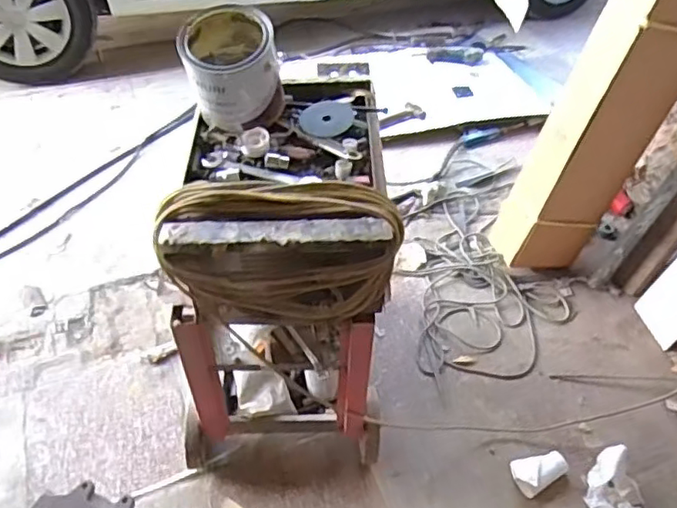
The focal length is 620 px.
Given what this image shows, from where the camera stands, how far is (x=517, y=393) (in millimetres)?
1703

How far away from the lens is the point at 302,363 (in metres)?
1.31

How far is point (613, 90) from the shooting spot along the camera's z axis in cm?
159.2

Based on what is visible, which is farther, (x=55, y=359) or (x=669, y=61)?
(x=55, y=359)

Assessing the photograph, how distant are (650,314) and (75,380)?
5.562 ft

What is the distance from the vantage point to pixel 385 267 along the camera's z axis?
1012mm

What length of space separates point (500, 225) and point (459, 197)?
29.4 centimetres

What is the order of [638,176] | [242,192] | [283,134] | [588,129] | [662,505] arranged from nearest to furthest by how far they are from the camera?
[242,192], [283,134], [662,505], [588,129], [638,176]

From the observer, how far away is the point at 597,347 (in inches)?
71.33

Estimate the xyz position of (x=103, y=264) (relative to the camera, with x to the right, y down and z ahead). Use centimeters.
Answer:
(-74.9, 3.4, 198.6)

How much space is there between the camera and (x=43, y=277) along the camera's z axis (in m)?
1.94

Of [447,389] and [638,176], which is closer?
[447,389]

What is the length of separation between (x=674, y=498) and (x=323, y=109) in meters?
1.29

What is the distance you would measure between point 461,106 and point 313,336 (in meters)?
1.60

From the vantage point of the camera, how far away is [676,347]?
6.011 feet

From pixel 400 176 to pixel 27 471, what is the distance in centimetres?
157.6

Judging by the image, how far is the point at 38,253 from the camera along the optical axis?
2.03 metres

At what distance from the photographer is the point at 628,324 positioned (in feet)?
6.22

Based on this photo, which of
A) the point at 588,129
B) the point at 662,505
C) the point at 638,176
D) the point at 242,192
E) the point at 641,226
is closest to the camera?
the point at 242,192

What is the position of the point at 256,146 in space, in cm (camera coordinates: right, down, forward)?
(-13.7, -18.0, 102.9)

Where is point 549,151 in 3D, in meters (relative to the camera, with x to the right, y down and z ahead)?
(0.608, -0.295, 1.758)

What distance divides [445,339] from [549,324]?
33.5 centimetres

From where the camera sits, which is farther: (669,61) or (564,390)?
(564,390)
